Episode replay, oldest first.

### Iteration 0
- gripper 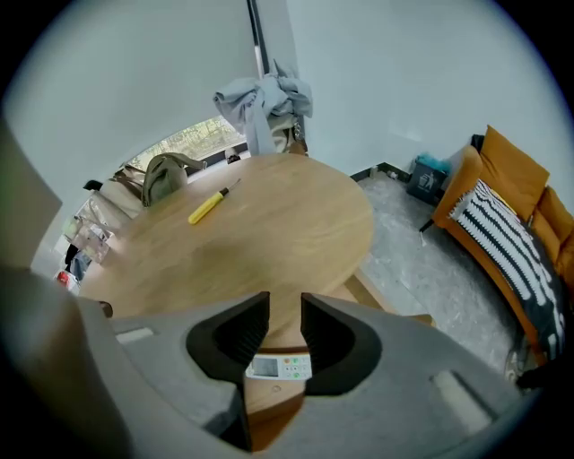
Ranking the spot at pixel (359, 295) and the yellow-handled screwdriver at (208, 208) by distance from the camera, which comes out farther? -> The yellow-handled screwdriver at (208, 208).

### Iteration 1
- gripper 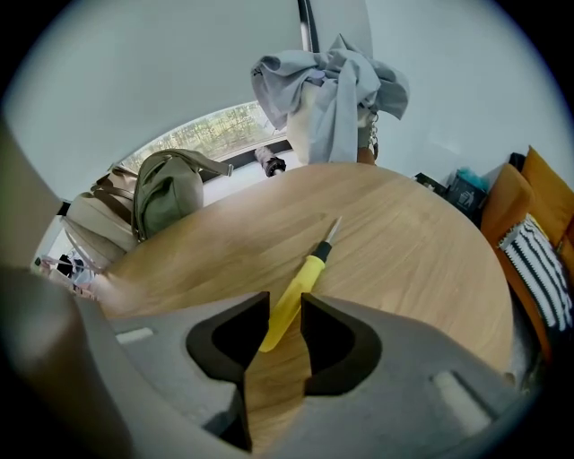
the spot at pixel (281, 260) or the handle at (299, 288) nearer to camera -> The handle at (299, 288).
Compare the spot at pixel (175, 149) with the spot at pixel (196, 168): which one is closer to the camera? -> The spot at pixel (175, 149).
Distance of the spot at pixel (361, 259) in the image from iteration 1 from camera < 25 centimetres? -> Yes.
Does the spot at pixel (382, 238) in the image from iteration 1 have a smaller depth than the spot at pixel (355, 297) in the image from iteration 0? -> Yes.
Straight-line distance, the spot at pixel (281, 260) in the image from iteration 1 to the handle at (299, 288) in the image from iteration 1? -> Roughly 4.5 centimetres.
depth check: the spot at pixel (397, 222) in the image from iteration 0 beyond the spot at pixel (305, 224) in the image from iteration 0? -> Yes.
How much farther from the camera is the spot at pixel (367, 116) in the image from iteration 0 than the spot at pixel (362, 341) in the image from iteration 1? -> 61.0 centimetres.
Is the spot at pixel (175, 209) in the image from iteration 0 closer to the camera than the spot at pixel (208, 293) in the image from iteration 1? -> No.
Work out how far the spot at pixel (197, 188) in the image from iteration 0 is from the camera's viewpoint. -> Roughly 37.0 centimetres.
